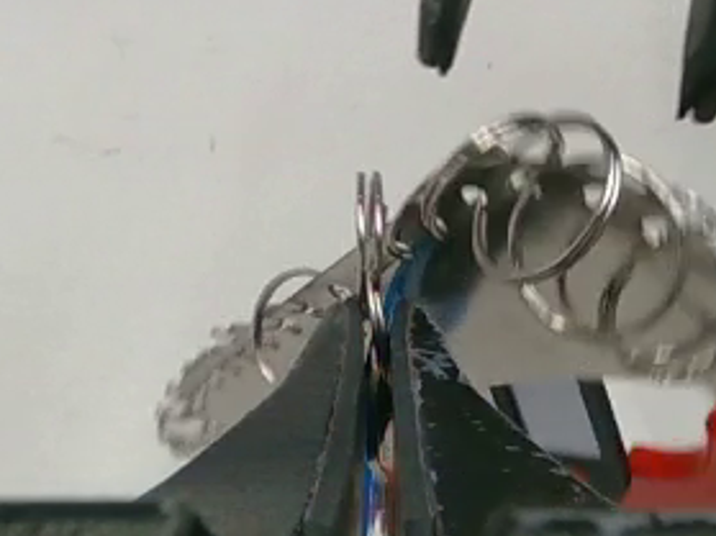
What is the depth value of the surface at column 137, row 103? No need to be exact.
25in
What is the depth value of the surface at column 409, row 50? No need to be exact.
24in
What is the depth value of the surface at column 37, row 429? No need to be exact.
21in
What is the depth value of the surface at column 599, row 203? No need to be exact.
5in
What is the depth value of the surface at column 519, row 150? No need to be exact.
6in
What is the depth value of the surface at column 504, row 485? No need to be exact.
3in
